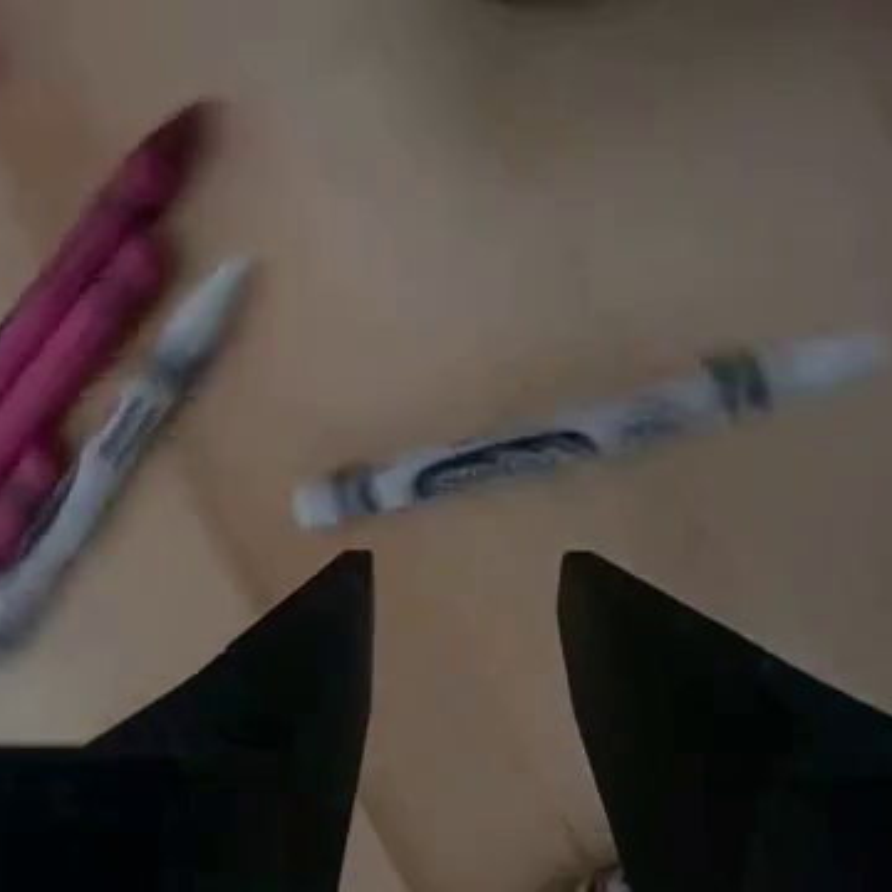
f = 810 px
Question: Determine whether the silvery-white crayon at (18, 595) is within 20 centimetres of the end-effector fingertips. Reply YES or NO.
Answer: YES

Question: Q: fingertip offset to the silvery-grey crayon at (747, 382) in gripper frame, in centimetres? A rough figure will do. Don't use digits.
Answer: Right: four centimetres, then up: two centimetres, then forward: two centimetres

